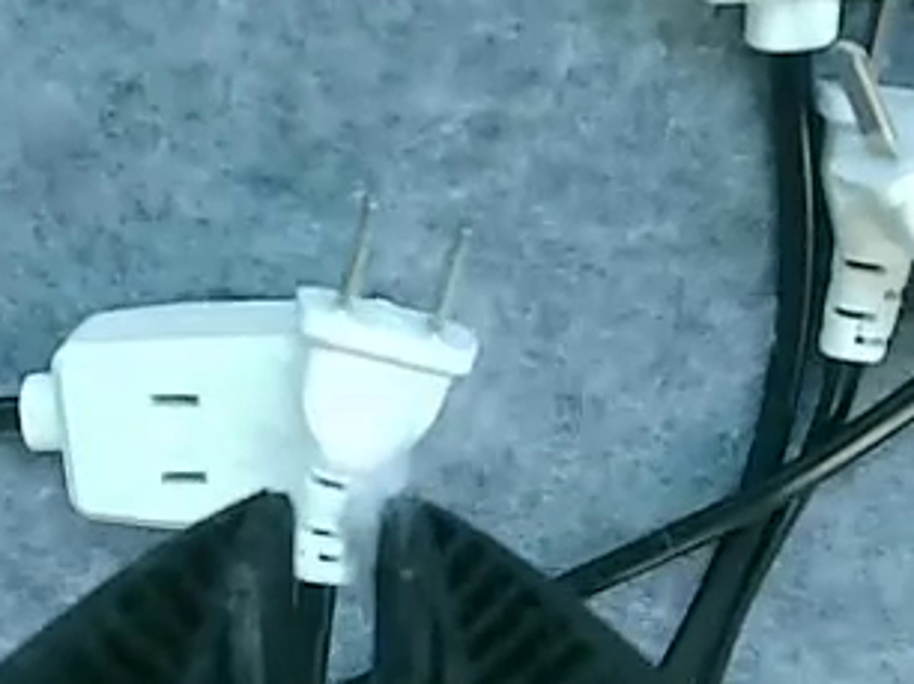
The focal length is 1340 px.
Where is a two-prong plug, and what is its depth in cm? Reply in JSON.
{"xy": [386, 362], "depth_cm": 16.3}
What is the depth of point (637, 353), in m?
0.203
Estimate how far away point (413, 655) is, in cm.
11.7
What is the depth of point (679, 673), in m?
0.216
